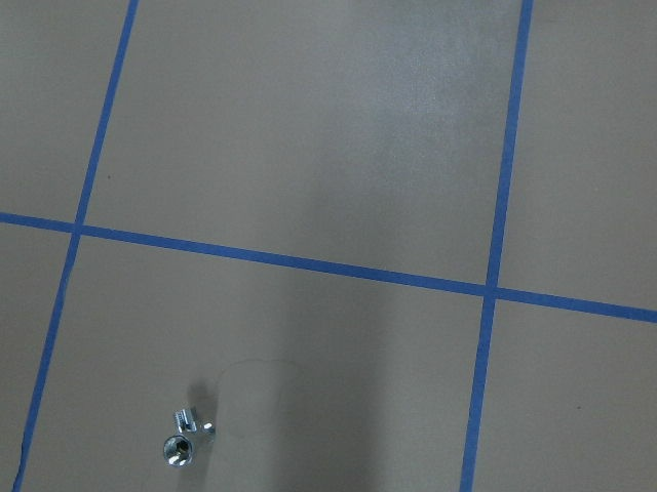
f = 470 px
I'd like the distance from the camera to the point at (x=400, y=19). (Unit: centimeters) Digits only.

45.9

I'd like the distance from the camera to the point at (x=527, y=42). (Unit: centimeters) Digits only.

43.9

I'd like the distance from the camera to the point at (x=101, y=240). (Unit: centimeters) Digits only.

46.8

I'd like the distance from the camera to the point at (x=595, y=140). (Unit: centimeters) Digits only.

41.8

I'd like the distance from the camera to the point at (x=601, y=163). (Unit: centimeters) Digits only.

41.4

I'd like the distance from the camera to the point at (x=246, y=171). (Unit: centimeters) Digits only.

45.7

